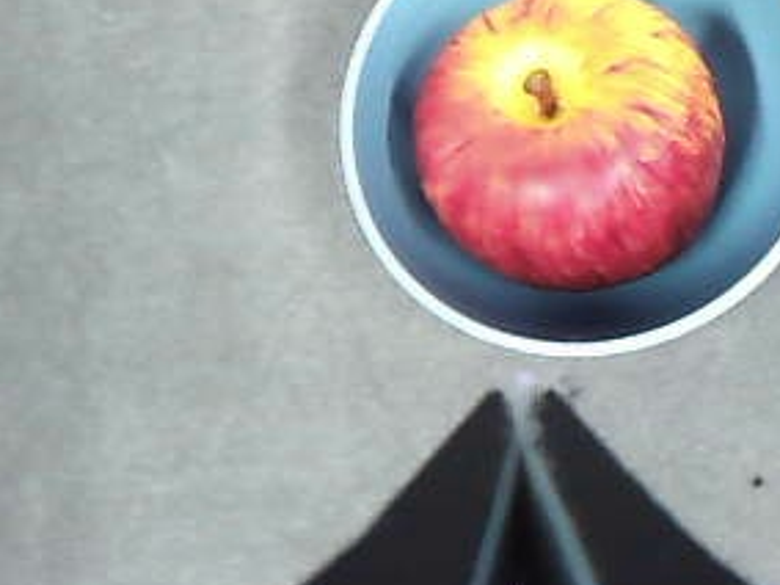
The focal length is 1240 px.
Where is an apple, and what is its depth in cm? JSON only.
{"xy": [566, 133], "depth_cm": 28.2}
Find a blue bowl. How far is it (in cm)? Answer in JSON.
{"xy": [770, 20], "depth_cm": 30.9}
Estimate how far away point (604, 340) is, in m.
0.28
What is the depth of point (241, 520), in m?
0.34
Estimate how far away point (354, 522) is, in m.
0.34
